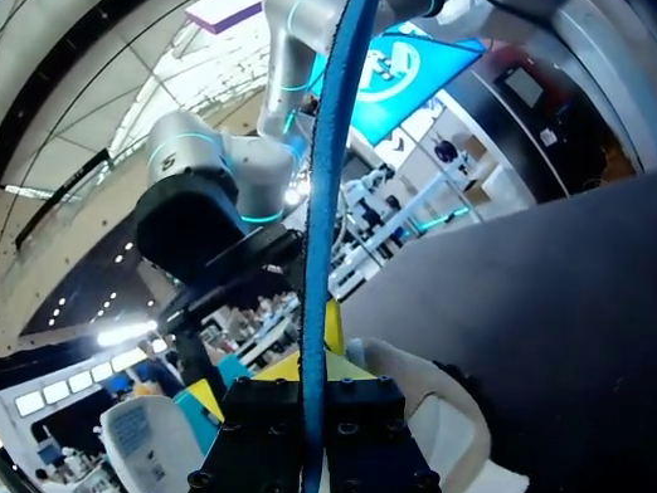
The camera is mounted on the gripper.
The image puts the point at [433, 281] at a depth of 0.457 meters.
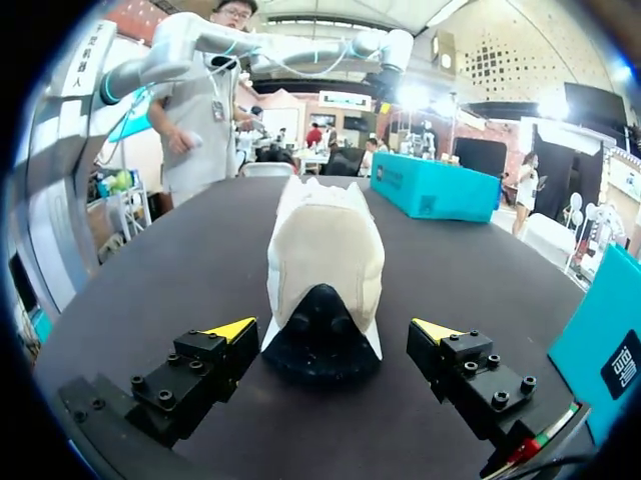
The image puts the point at [480, 316] at a depth of 0.191 meters.
